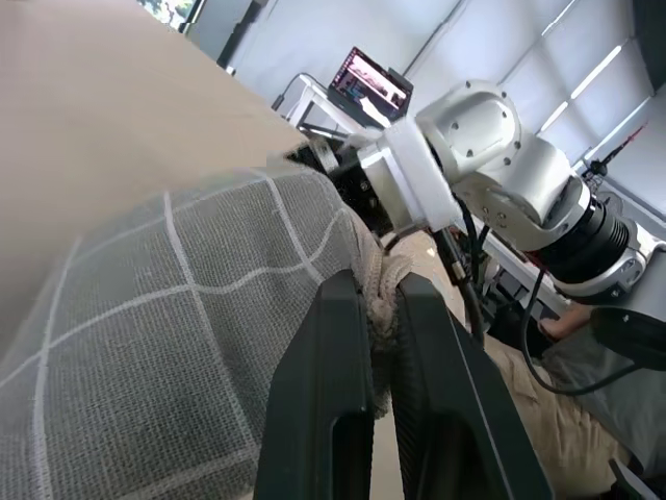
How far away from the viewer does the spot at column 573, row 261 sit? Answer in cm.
26.7 centimetres.
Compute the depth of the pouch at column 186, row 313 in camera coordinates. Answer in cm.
10.3 centimetres.
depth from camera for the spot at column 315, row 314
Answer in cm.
7.8 centimetres.
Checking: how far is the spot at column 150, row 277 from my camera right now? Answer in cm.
11.1 centimetres.
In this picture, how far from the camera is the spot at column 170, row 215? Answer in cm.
12.8 centimetres.
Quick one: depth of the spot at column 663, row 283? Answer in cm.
26.2 centimetres.
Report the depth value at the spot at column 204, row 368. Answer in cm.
9.6 centimetres.
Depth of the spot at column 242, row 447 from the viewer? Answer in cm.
8.9 centimetres.
